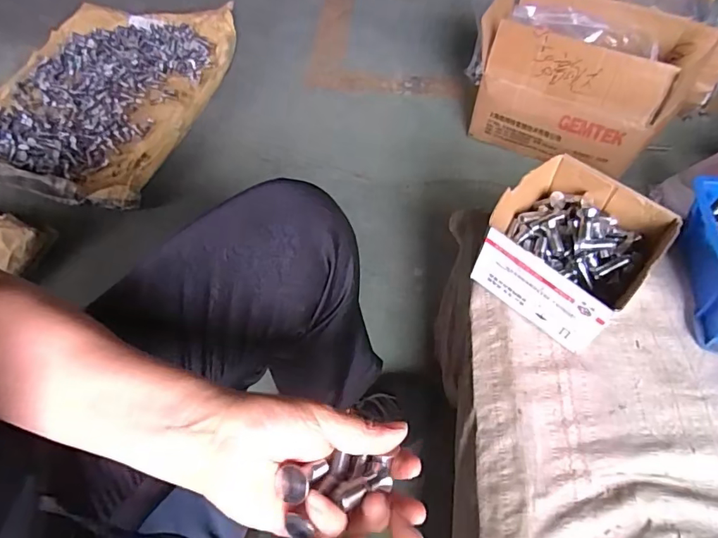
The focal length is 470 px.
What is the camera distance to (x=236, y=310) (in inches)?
15.30

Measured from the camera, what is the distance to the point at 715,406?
42.6cm

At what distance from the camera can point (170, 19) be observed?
1.39 metres

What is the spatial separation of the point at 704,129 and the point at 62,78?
67.27 inches

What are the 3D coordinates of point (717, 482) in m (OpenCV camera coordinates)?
(0.297, 0.176, 0.392)

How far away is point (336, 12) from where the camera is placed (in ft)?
4.93

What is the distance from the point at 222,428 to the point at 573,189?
425 mm

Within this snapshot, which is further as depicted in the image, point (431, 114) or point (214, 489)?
point (431, 114)

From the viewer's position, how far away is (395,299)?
842 mm

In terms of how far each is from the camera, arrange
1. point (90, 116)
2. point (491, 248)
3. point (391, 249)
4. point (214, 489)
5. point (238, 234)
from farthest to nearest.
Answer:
point (90, 116) → point (391, 249) → point (491, 248) → point (238, 234) → point (214, 489)

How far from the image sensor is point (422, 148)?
1084 mm

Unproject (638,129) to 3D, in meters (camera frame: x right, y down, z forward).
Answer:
(0.555, -0.277, 0.921)

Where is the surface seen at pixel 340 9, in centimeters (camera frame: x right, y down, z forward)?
(-5.8, -83.5, 150.4)

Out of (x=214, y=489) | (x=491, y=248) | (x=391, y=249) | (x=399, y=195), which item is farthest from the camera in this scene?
(x=399, y=195)

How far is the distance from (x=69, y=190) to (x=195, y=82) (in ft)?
1.54

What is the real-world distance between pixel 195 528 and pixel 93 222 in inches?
27.07

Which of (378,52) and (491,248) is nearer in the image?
(491,248)

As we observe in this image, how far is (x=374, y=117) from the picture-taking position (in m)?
1.13

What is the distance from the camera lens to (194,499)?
484 millimetres

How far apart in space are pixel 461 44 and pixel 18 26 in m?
1.46

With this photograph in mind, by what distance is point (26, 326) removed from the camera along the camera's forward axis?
11.07 inches

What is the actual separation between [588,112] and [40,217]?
1097 mm

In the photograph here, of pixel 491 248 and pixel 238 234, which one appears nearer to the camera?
pixel 238 234
